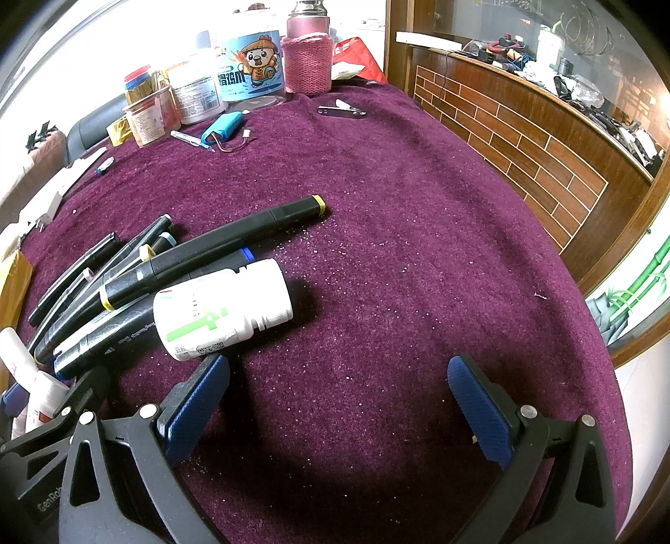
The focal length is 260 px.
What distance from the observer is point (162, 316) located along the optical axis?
8.7 centimetres

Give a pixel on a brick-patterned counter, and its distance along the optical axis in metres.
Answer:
(523, 142), 0.519 metres

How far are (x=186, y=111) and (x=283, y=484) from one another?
0.453 m

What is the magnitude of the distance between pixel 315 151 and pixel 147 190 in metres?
0.183

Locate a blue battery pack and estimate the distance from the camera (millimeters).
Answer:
[222,127], 237 millimeters

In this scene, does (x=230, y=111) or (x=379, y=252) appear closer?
(x=379, y=252)

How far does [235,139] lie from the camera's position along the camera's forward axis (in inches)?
9.71

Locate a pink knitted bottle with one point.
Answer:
(307, 54)

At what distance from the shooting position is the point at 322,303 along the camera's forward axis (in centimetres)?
13.1

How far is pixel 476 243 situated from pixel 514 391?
0.097 meters

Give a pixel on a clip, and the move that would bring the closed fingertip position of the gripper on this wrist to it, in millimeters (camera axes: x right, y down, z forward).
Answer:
[341, 111], offset (5, -251, 139)

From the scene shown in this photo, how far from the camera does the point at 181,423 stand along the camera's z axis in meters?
0.062

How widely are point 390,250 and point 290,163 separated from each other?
125 millimetres

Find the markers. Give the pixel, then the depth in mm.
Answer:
[167,263], 112 mm

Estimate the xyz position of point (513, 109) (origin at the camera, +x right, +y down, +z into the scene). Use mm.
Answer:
(520, -513, 489)

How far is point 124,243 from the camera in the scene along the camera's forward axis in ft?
0.528

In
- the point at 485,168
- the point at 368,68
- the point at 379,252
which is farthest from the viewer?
the point at 368,68

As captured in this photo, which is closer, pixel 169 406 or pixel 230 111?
pixel 169 406

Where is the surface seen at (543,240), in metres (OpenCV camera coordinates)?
(0.156, -0.032, 0.146)

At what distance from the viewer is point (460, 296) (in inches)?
5.18

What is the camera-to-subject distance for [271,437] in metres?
0.094

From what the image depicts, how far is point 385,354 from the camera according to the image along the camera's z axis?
0.379 feet
